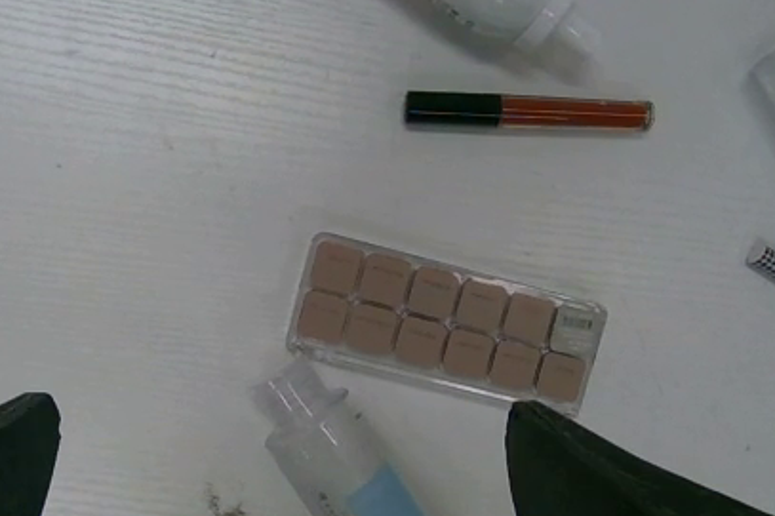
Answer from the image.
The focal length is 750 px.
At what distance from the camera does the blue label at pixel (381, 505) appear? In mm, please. The blue label at pixel (381, 505) sits about 285 mm away.
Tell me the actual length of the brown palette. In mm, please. Somewhere around 125 mm.
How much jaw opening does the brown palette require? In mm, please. Looks like 50 mm.
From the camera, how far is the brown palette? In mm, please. It's 305 mm away.
